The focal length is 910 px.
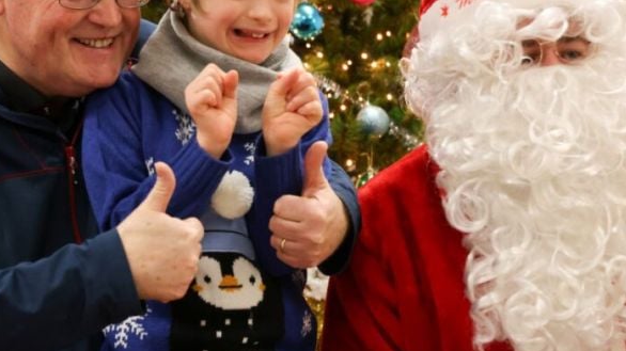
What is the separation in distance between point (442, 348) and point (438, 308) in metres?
0.07

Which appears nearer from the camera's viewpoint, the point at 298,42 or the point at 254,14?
the point at 254,14

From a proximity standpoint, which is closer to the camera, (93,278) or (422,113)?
(93,278)

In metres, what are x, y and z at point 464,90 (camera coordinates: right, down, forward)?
(0.30, -0.17, 1.81)

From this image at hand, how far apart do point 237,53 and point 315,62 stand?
5.92 ft

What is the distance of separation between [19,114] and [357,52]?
2.27 m

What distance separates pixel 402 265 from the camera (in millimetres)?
1772

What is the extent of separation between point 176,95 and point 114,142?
143 millimetres

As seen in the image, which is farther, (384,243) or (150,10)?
(150,10)

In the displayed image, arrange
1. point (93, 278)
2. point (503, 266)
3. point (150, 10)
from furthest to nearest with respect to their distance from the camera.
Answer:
point (150, 10)
point (503, 266)
point (93, 278)

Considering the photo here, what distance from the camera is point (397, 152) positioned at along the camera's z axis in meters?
3.86

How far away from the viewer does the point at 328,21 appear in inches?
147

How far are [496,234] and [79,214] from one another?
792mm

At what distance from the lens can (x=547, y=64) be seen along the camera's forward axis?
1.79 metres

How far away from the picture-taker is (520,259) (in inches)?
66.7

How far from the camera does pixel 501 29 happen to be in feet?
5.68

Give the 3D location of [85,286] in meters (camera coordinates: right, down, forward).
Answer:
(-0.36, 0.17, 1.42)

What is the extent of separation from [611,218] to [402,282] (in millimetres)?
402

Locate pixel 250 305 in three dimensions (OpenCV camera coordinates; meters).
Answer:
(-0.11, 0.23, 1.65)

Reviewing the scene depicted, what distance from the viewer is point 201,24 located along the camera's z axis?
5.67 feet

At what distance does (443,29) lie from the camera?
1832 millimetres

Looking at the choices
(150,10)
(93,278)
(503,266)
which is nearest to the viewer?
(93,278)

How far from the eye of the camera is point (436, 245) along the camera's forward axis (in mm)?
1776
